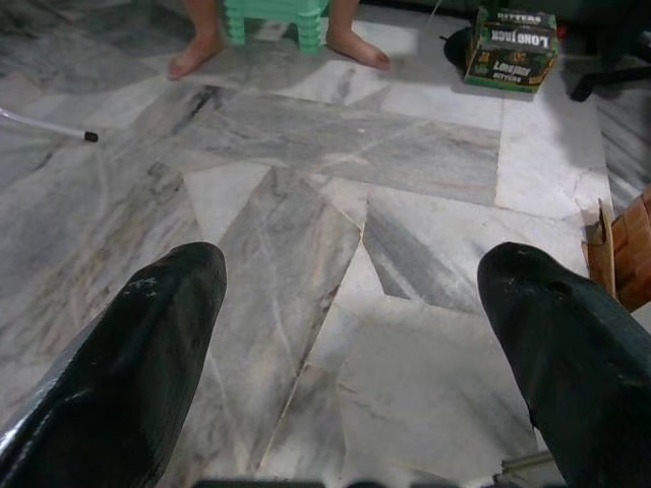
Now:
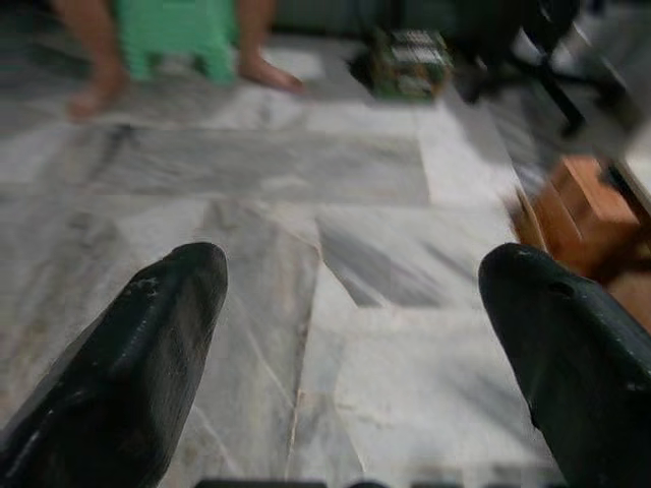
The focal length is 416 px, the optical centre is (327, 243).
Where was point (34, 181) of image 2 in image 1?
[128, 129]
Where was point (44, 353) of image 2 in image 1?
[102, 278]
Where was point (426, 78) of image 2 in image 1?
[526, 66]
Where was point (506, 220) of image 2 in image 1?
[577, 232]
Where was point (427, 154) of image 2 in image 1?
[506, 149]
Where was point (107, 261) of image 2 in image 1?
[168, 208]
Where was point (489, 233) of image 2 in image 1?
[553, 243]
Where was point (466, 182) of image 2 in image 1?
[543, 185]
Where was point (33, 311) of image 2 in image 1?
[102, 241]
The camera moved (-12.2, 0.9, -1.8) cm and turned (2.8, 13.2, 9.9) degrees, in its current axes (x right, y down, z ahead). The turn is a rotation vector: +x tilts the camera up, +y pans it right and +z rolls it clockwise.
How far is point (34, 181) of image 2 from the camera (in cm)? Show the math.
Same point in image 1: (128, 129)
Lens distortion: small
Without the rotation = (128, 129) rotated by (-2.8, -13.2, -9.9) degrees = (-22, 184)
Disparity in x = -22 − 34 = -56 px
Pixels from centre = -22 − 327 = -349 px
Depth = (focal length × move right − pixels from centre × move ahead) / disparity = (416 × (-12.2) − (-349) × (-1.8)) / (-56) = (-5075.2 − 628.2) / (-56) = -5703.4 / (-56) = 101.8 cm
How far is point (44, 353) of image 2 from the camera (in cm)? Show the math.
Same point in image 1: (102, 278)
Lens distortion: small
Without the rotation = (102, 278) rotated by (-2.8, -13.2, -9.9) degrees = (-31, 361)
Disparity in x = -31 − 44 = -75 px
Pixels from centre = -31 − 327 = -358 px
Depth = (focal length × move right − pixels from centre × move ahead) / disparity = (416 × (-12.2) − (-358) × (-1.8)) / (-75) = (-5075.2 − 644.4) / (-75) = -5719.6 / (-75) = 76.3 cm
